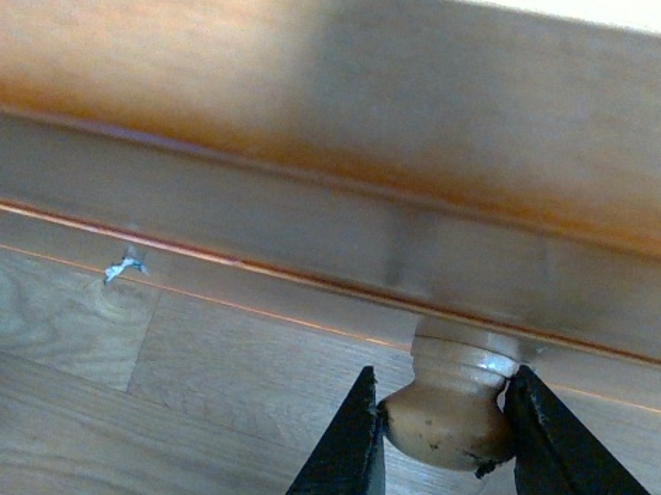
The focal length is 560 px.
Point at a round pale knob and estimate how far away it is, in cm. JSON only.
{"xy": [445, 419], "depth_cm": 8.7}
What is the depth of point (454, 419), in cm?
8.7
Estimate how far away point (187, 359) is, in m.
0.415
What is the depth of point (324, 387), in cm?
40.7
